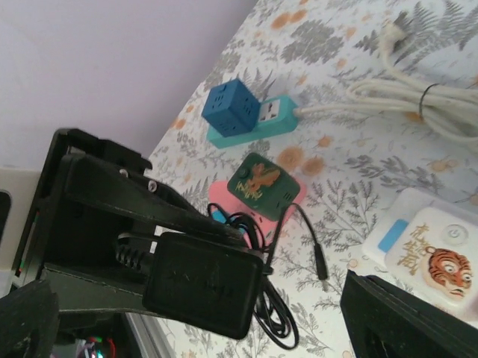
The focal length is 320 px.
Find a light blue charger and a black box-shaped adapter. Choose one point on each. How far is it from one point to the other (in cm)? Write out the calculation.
Light blue charger: at (276, 118), depth ≈ 46.7 cm
Black box-shaped adapter: at (206, 274), depth ≈ 10.0 cm
Offset in the image plane ≈ 16.3 cm
Depth offset = 46.7 - 10.0 = 36.7 cm
Total distance = √(offset in the image plane² + depth offset²) = √(16.3² + 36.7²) = 40.2 cm
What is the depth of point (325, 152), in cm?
42.1
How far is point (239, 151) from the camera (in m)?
0.537
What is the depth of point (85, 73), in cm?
65.8
